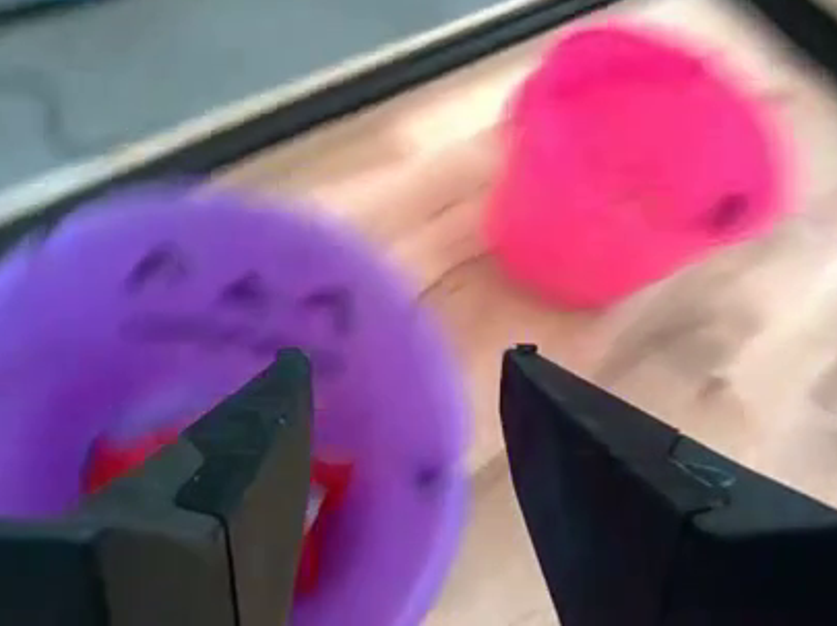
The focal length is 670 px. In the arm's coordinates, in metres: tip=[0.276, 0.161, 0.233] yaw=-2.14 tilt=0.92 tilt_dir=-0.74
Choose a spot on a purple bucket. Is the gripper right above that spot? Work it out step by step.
Purple bucket: pixel (129, 317)
Where the gripper would land: (262, 566)
Error right in the image ≈ -0.070 m
Error up in the image ≈ 0.088 m
Image right, in the arm's axes = (cos(yaw), sin(yaw)) = (cos(-2.14), sin(-2.14)) = (-0.539, -0.842)
Image up, in the arm's axes = (-sin(yaw), cos(yaw)) = (0.842, -0.539)
Move = error right × image right + error up × image up = -0.070 × (-0.539, -0.842) + 0.088 × (0.842, -0.539) = (0.112, 0.012) m
Target = tip + move = (0.276, 0.161) + (0.112, 0.012) = (0.388, 0.173) m
Distance to move = √(0.112² + 0.012²) = 0.113 m
Lined up (within 0.02 m)? 0.113 ≥ 0.02, so no
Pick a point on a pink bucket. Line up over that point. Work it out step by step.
Pink bucket: pixel (643, 174)
Where the gripper would land: (262, 566)
Error right in the image ≈ 0.228 m
Error up in the image ≈ 0.232 m
Image right, in the arm's axes = (cos(yaw), sin(yaw)) = (cos(-2.14), sin(-2.14)) = (-0.539, -0.842)
Image up, in the arm's axes = (-sin(yaw), cos(yaw)) = (0.842, -0.539)
Move = error right × image right + error up × image up = 0.228 × (-0.539, -0.842) + 0.232 × (0.842, -0.539) = (0.072, -0.317) m
Target = tip + move = (0.276, 0.161) + (0.072, -0.317) = (0.348, -0.156) m
Distance to move = √(0.072² + (-0.317)²) = 0.325 m
Already lined up (within 0.02 m)? 0.325 ≥ 0.02, so no
